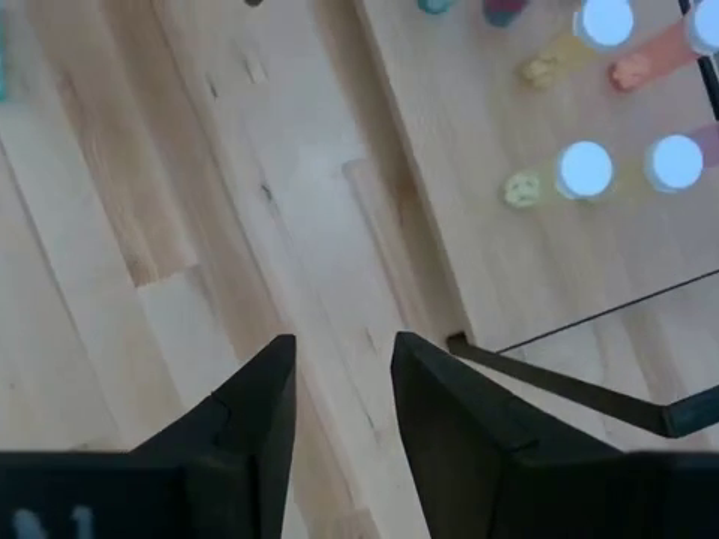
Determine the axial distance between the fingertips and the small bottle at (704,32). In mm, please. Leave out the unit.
171
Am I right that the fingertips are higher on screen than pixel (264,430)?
yes
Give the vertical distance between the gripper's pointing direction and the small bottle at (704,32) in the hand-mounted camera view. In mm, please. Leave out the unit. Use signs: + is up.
83
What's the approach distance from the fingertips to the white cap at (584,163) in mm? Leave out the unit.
138
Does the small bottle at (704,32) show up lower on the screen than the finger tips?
no
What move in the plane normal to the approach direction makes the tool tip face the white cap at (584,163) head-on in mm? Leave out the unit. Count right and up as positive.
[125, 23]
